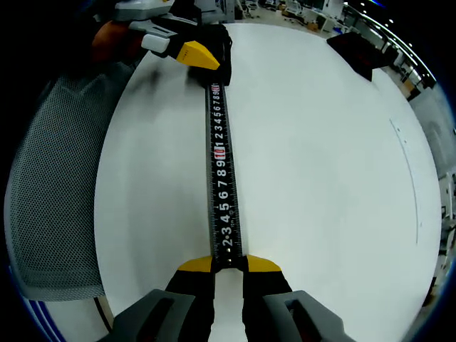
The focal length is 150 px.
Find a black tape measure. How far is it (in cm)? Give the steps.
Pixel: (224, 210)
Edges: (208, 176), (235, 174)
Apparent size = sqrt((235 - 208)^2 + (176 - 174)^2) = 27 px
Actual size: about 2.3 cm
Depth = focal length * actual size / apparent size = 150 * 2.3 / 27 = 12.8 cm
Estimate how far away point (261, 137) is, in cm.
15.5
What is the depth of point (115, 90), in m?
0.20
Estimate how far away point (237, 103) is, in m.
0.17
